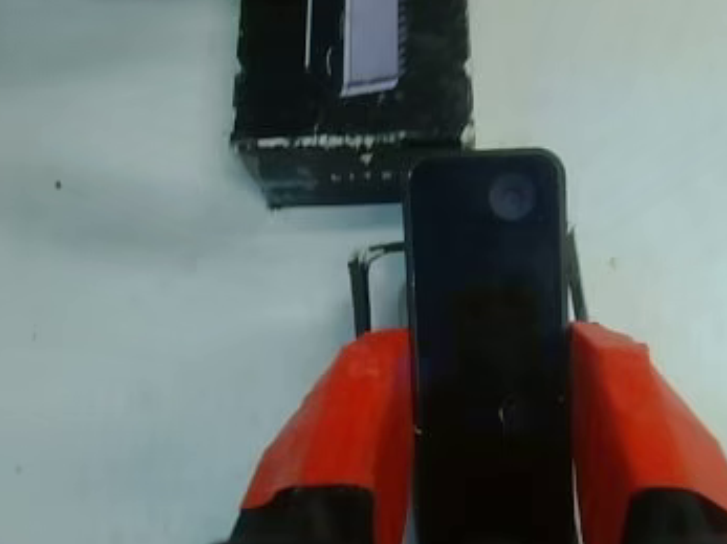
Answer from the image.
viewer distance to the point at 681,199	15.1 cm
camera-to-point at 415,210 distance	11.5 cm
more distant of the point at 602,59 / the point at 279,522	the point at 602,59
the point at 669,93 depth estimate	16.4 cm
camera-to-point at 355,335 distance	15.2 cm
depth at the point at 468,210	11.3 cm
